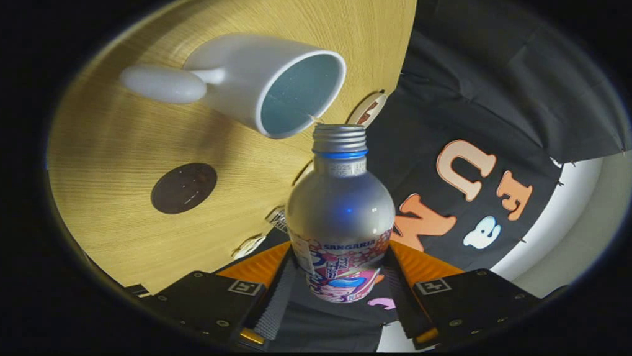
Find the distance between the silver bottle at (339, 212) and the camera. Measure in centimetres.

9.8

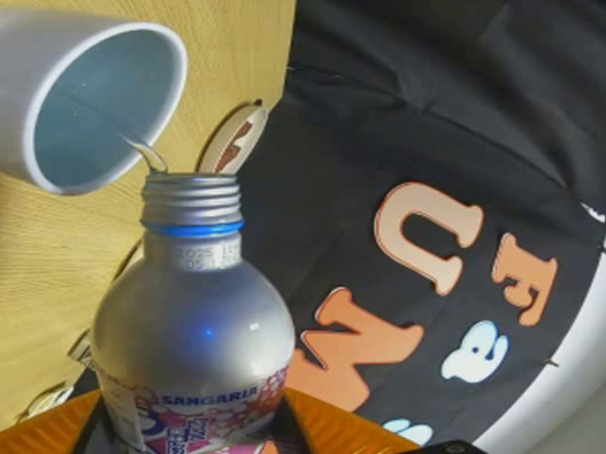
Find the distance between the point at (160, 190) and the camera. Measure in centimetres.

9.5

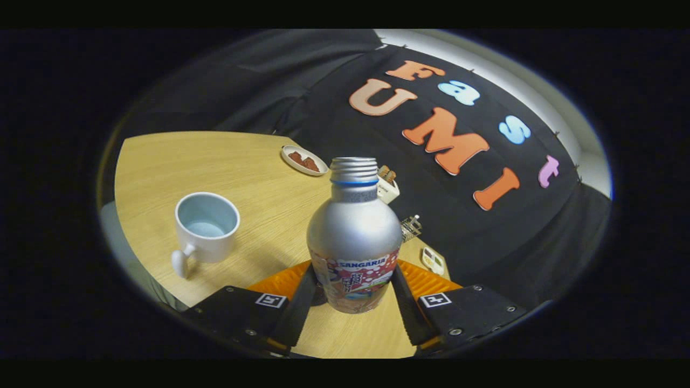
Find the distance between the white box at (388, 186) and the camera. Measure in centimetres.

63.8

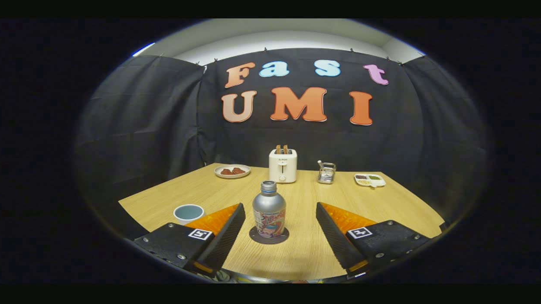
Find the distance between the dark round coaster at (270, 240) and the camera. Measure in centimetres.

28.5

